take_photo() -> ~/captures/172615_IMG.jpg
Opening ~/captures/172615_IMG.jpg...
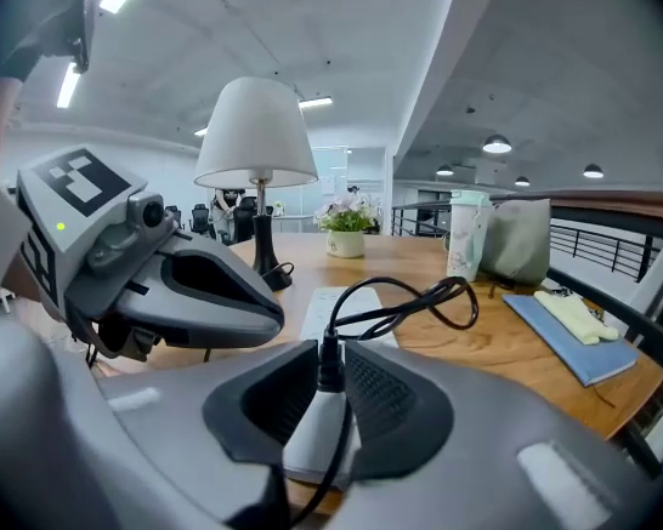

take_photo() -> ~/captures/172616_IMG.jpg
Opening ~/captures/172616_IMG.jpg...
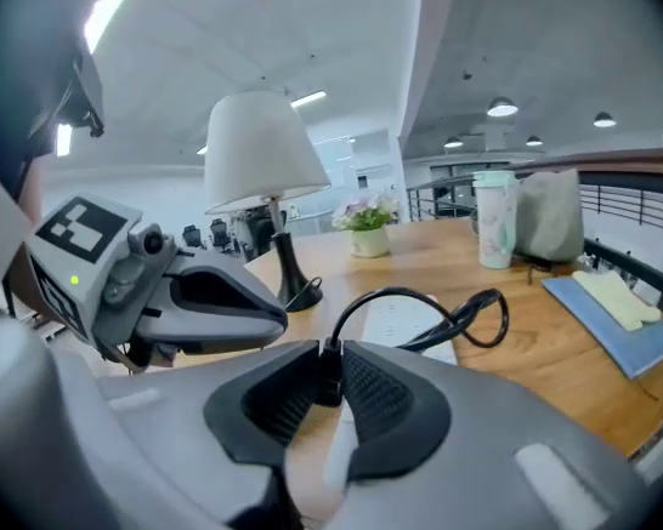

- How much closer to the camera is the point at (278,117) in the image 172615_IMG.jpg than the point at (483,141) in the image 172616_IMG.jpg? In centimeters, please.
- 356.2 centimetres.
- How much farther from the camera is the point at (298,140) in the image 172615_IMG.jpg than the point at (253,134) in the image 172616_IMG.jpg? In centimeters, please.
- 4.4 centimetres.
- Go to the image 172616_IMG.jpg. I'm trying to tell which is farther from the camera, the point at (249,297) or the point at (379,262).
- The point at (379,262).
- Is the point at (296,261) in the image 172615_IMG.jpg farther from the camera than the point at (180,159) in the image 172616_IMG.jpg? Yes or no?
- No.
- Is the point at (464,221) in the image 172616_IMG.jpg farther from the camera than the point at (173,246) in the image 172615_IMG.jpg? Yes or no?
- Yes.
